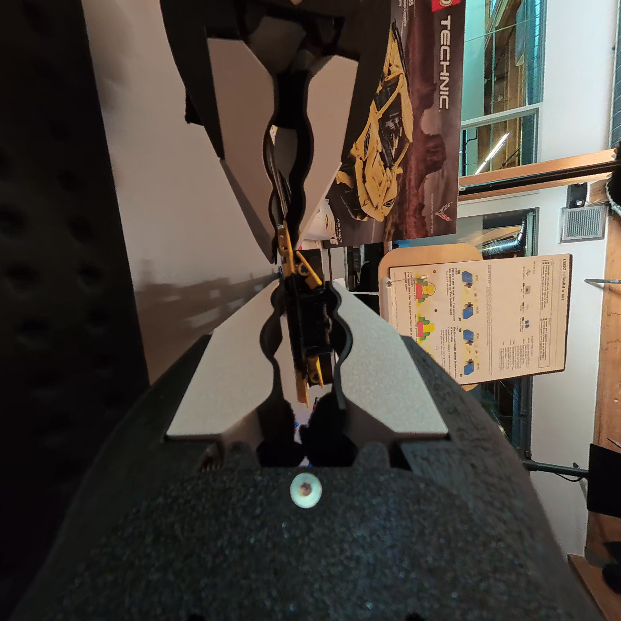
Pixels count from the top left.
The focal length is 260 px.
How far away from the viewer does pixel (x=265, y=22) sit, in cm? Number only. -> 10.8
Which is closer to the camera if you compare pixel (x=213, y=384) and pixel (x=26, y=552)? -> pixel (x=213, y=384)
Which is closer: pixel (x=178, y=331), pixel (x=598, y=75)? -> pixel (x=178, y=331)
